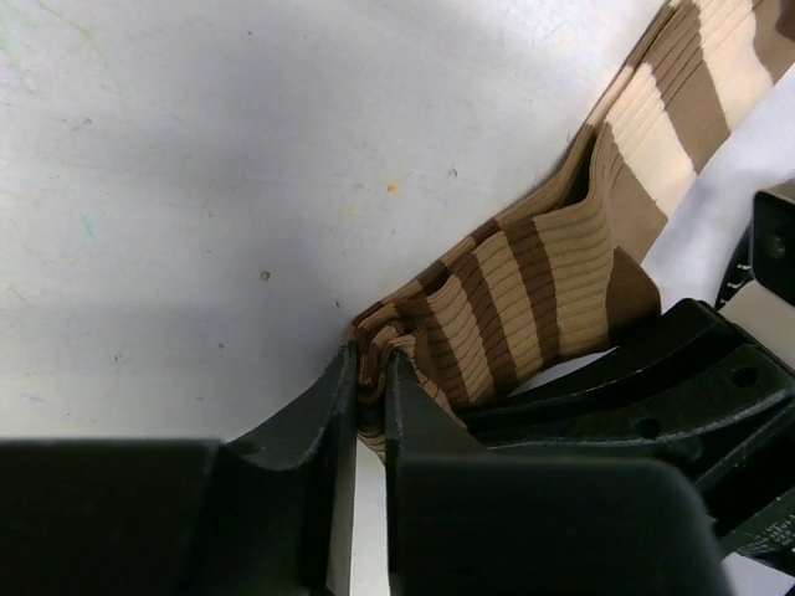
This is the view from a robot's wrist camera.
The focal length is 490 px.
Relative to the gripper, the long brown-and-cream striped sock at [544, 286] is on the right.
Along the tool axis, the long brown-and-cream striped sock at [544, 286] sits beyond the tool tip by 37 mm.
